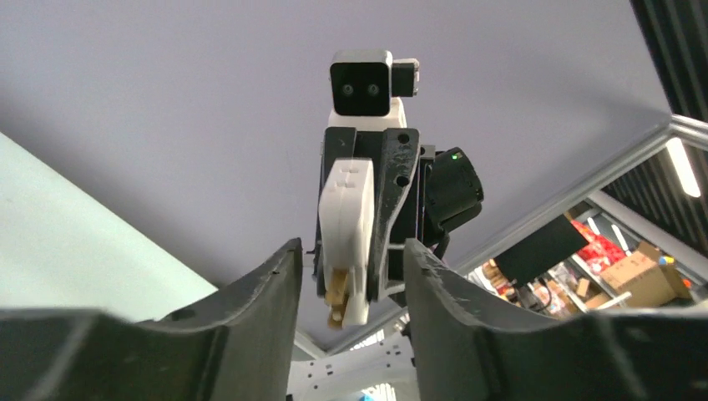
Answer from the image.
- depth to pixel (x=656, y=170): 3489 millimeters.
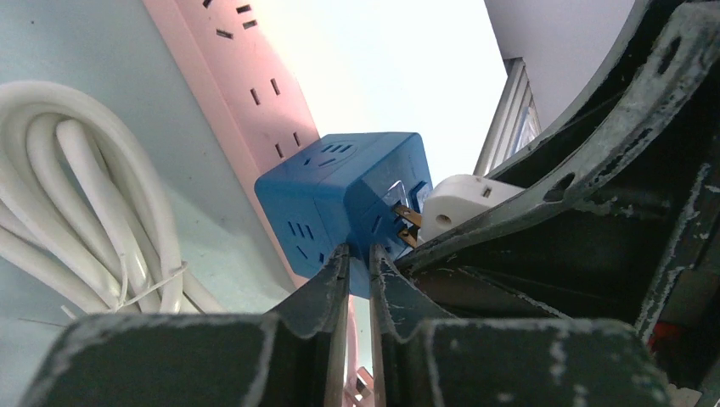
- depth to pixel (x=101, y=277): 129 millimeters.
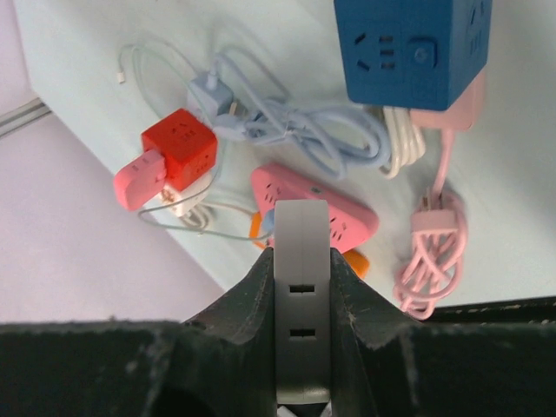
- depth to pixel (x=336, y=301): 93 millimeters.
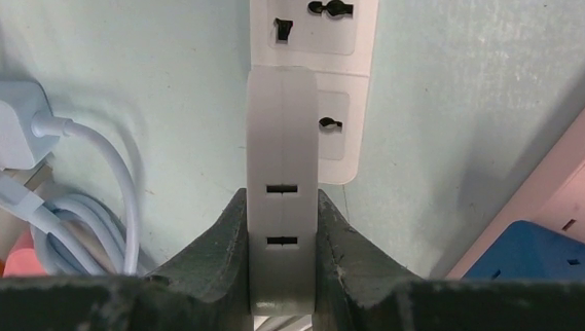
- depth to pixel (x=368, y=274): 80 millimeters.
